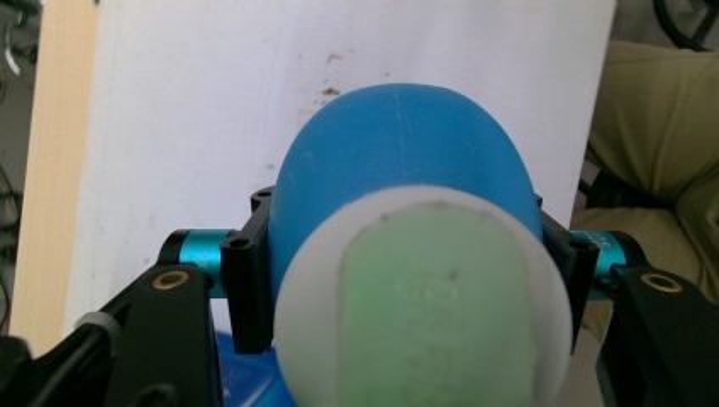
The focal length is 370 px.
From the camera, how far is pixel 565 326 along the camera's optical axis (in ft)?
0.214

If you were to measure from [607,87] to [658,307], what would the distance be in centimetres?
47.8

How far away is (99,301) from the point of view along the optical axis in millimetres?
405

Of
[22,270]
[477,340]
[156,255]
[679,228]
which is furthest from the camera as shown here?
[679,228]

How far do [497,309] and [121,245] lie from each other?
1.447 ft

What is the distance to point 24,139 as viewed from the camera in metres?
1.139

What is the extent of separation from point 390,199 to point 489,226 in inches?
0.70

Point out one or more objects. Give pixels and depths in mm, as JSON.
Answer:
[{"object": "blue bottle", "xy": [399, 144], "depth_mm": 81}]

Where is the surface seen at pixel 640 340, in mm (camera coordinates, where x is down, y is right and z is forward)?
(23, 48, 62)

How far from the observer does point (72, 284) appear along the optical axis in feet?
1.344

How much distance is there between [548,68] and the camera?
1.082ft

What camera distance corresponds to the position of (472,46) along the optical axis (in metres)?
0.338

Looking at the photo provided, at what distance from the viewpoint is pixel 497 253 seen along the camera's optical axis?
6.3 cm

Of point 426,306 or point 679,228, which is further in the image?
point 679,228

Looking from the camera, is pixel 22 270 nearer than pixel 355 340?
No

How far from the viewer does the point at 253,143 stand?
372 millimetres

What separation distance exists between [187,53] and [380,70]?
7.94 inches

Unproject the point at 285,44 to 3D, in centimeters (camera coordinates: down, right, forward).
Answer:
(-15.7, -7.3, 36.3)
